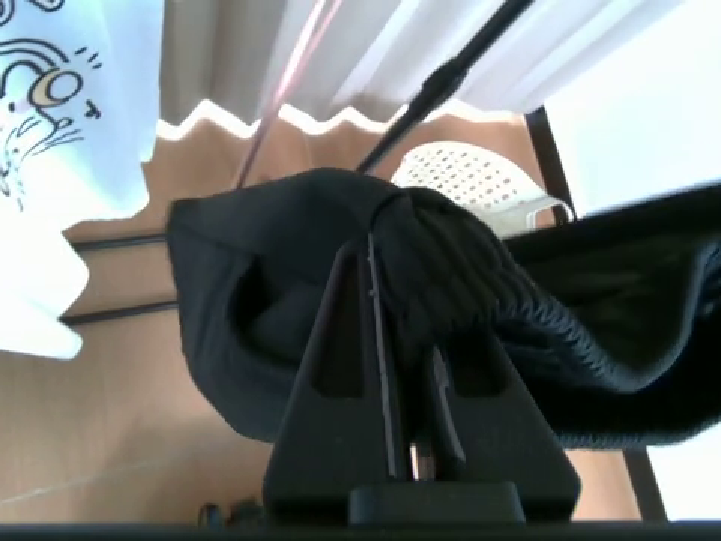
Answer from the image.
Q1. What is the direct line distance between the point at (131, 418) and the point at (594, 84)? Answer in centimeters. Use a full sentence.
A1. In the real scene, the point at (131, 418) and the point at (594, 84) are separated by 154.1 centimeters, point to point.

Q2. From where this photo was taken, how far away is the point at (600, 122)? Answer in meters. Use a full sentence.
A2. From the lens, the point at (600, 122) is about 1.475 meters away.

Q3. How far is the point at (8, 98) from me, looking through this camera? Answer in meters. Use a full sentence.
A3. Relative to the camera, the point at (8, 98) sits at a depth of 0.428 meters.

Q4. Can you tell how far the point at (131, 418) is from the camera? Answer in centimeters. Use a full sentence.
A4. Seen from the camera, the point at (131, 418) lies at a depth of 106.3 centimeters.

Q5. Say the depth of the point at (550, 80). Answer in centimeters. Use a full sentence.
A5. The z-distance from the camera to the point at (550, 80) is 148.0 centimeters.

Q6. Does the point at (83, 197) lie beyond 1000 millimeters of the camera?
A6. Nope

